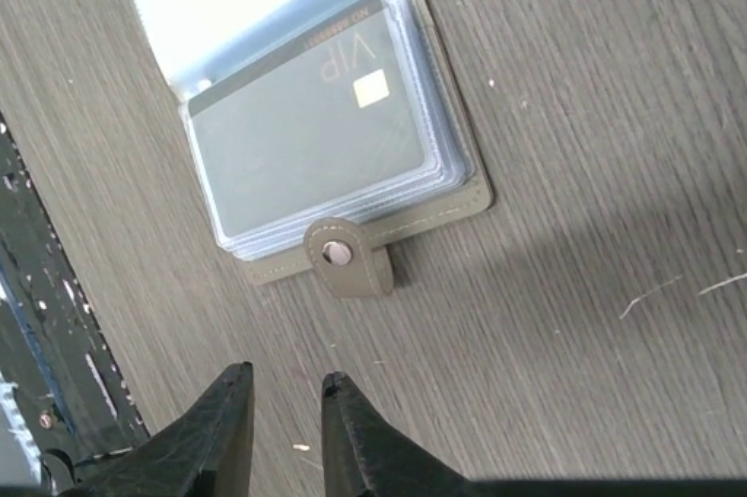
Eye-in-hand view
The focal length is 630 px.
### Right or left: which way to slide the gripper toward the small grey-brown fold-over card holder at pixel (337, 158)?
For the small grey-brown fold-over card holder, it's right.

### Could you tell me how far to the left or right the thin black rectangular credit card is from the fingers?
Roughly 0.7 cm right.

### How much more forward travel do the fingers need to be level with the small grey-brown fold-over card holder?
I'd say 8.6 cm.

